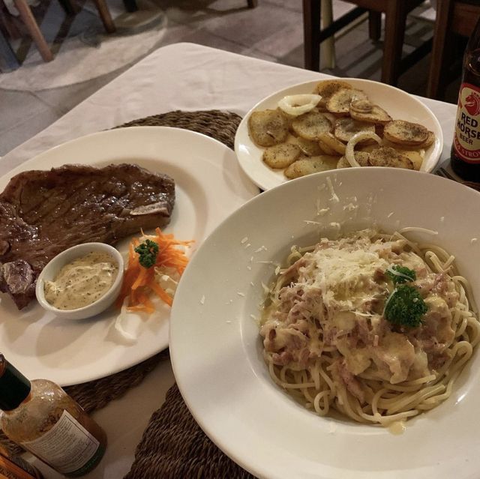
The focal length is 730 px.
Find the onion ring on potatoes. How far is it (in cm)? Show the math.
Location: (298, 103)
Opposite edges: (278, 106), (321, 99)
Apparent span = √((321 - 278)² + (106 - 99)²) = 44 px
Actual span ≈ 4.1 cm
Depth = focal length · actual span / apparent span = 730 · 4.1 / 44 = 68.0 cm
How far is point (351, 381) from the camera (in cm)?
48.5
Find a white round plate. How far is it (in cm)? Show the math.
Location: (374, 93)
Opposite edges: (235, 145), (428, 109)
Apparent span = √((428 - 235)² + (145 - 109)²) = 196 px
Actual span ≈ 17.7 cm
Depth = focal length · actual span / apparent span = 730 · 17.7 / 196 = 65.9 cm
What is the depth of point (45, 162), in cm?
71.0
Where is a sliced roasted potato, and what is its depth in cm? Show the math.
Location: (310, 166)
Opposite edges: (285, 172), (337, 159)
Apparent span = √((337 - 285)² + (172 - 159)²) = 54 px
Actual span ≈ 4.7 cm
Depth = focal length · actual span / apparent span = 730 · 4.7 / 54 = 63.5 cm
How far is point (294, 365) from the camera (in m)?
0.50
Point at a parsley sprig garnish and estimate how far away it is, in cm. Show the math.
Location: (404, 299)
Opposite edges: (398, 265), (409, 327)
Apparent span = √((409 - 398)² + (327 - 265)²) = 63 px
Actual span ≈ 4.0 cm
Depth = focal length · actual span / apparent span = 730 · 4.0 / 63 = 46.3 cm
